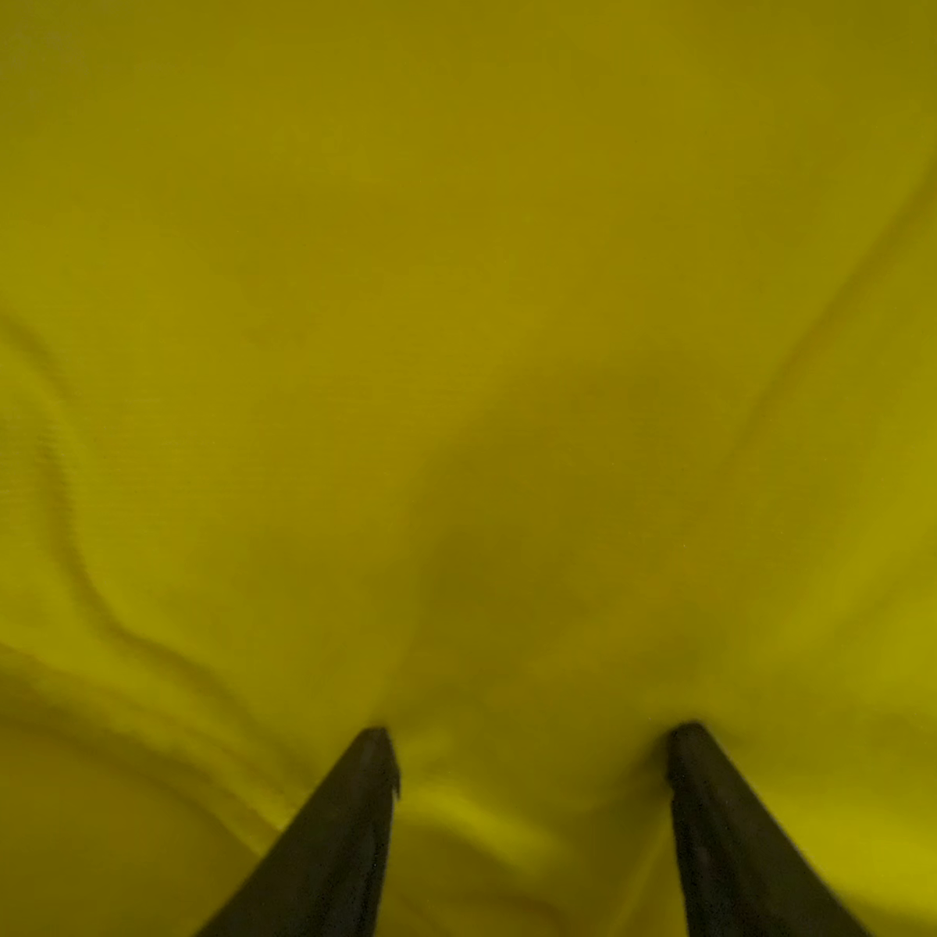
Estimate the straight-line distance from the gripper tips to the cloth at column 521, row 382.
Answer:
6.4 centimetres
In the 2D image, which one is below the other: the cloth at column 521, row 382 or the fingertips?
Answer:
the fingertips
